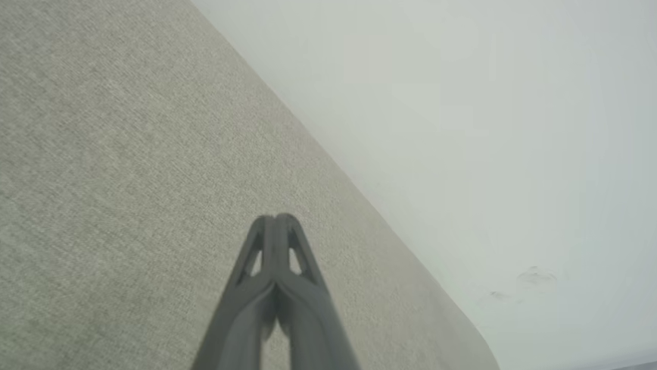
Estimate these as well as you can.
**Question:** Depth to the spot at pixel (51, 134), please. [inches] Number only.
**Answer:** 6.3

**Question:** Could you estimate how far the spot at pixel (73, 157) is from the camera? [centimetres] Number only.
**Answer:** 16.5

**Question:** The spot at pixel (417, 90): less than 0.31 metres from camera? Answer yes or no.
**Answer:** no

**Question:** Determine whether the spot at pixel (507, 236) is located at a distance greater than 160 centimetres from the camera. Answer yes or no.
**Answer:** no

